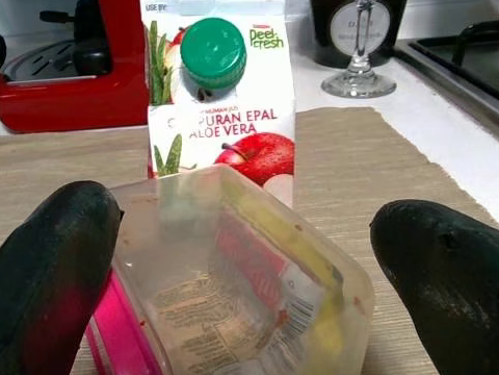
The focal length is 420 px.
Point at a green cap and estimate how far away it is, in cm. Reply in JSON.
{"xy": [213, 56], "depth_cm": 17.5}
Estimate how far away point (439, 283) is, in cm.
7.8
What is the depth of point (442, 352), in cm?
7.9
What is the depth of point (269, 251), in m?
0.134
